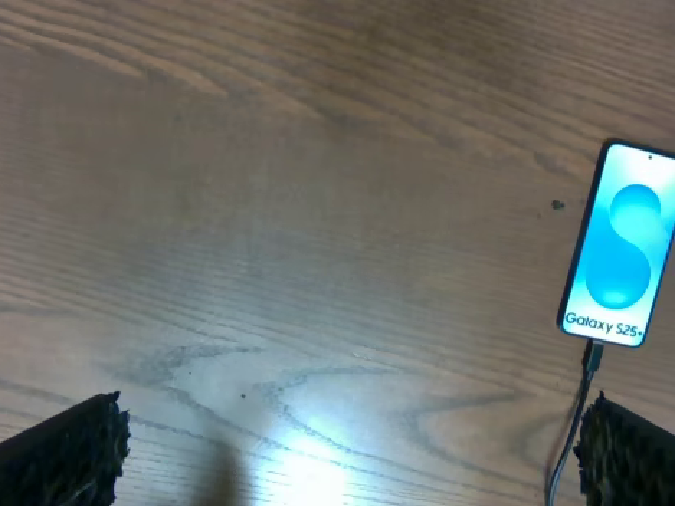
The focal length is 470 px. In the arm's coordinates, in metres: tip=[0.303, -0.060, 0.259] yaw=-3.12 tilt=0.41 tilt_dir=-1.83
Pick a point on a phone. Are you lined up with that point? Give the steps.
Phone: at (642, 178)
Where the gripper would land: (313, 280)
Error right in the image ≈ 0.262 m
Error up in the image ≈ 0.083 m
Image right, in the arm's axes = (cos(yaw), sin(yaw)) = (cos(-3.12), sin(-3.12)) = (-1.000, -0.022)
Image up, in the arm's axes = (-sin(yaw), cos(yaw)) = (0.022, -1.000)
Move = error right × image right + error up × image up = 0.262 × (-1.000, -0.022) + 0.083 × (0.022, -1.000) = (-0.260, -0.089) m
Target = tip + move = (0.303, -0.060) + (-0.260, -0.089) = (0.043, -0.149) m
Distance to move = √((-0.260)² + (-0.089)²) = 0.275 m
Lined up (within 0.02 m)? 0.275 ≥ 0.02, so no
